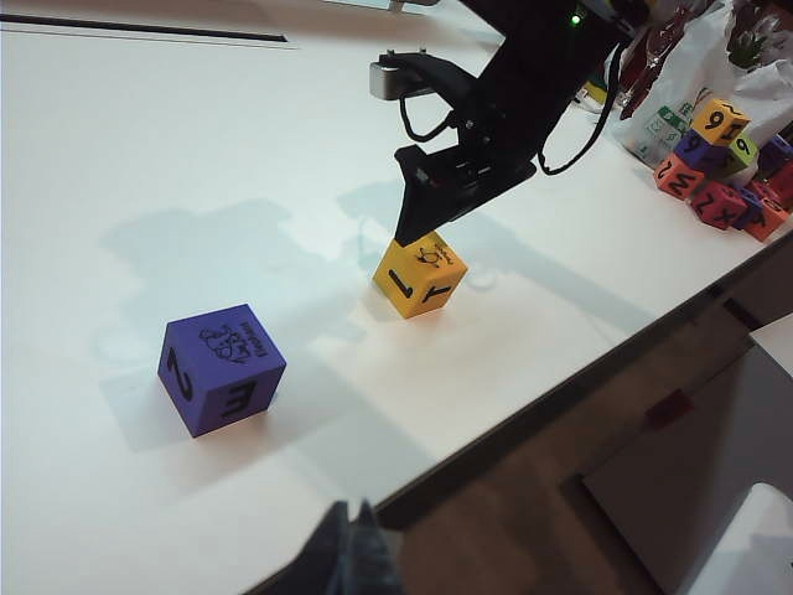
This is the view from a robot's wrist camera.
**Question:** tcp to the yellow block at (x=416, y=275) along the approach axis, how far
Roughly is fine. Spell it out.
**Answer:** thirty-four centimetres

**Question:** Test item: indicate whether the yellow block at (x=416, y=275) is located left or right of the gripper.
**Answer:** right

